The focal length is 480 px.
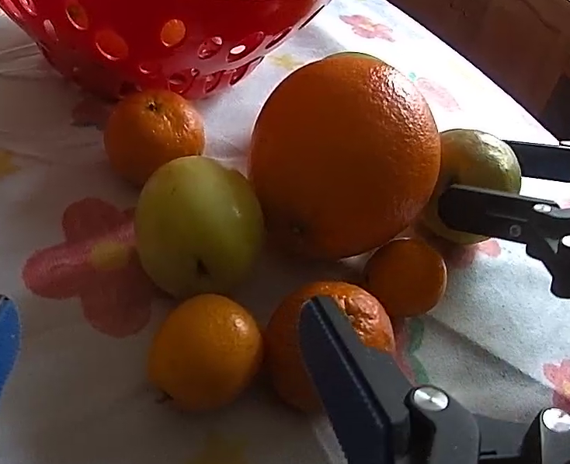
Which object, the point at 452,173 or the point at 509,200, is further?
the point at 452,173

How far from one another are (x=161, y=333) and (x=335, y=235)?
7.2cm

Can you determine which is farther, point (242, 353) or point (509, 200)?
point (509, 200)

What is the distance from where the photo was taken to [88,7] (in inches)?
6.39

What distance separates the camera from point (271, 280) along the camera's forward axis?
7.78 inches

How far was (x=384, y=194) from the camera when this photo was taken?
0.168 m

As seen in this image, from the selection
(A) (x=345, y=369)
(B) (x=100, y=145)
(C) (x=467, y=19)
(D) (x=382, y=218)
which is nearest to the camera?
(A) (x=345, y=369)

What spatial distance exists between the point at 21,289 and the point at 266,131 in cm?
11.2

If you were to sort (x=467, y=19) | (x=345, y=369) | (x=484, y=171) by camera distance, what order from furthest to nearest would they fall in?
1. (x=467, y=19)
2. (x=484, y=171)
3. (x=345, y=369)

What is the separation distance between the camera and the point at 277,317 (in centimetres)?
15.7

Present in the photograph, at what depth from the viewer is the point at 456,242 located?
0.230 m

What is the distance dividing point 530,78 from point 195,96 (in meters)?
1.255

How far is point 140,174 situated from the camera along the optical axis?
198 millimetres

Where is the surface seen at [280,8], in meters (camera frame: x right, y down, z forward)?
(0.002, -0.095, 0.191)

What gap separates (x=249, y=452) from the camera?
0.492 feet

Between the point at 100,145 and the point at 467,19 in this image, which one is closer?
the point at 100,145

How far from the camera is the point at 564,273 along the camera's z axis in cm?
14.2

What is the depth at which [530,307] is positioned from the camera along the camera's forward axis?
0.228 metres

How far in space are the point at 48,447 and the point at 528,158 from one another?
256 millimetres

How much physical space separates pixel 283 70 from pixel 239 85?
0.139 ft

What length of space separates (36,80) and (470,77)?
13.92 inches

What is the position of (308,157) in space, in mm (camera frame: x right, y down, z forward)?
(9, -26, 166)

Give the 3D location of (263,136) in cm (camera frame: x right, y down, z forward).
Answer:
(-0.8, -3.6, 17.8)
